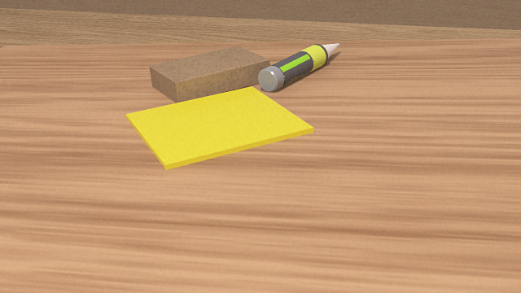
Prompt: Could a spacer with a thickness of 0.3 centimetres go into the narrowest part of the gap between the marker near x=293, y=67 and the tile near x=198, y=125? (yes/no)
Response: yes

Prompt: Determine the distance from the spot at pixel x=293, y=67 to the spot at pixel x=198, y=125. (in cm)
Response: 10.4

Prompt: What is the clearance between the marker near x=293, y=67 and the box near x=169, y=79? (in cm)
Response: 0.4

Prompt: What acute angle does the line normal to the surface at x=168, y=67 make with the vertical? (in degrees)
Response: 0

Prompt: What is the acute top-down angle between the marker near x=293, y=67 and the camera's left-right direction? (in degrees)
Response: 53

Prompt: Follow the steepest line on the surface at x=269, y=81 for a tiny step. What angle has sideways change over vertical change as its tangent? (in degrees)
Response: 0

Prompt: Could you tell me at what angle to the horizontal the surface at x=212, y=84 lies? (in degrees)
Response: 90

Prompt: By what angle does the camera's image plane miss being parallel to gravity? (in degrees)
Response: 24

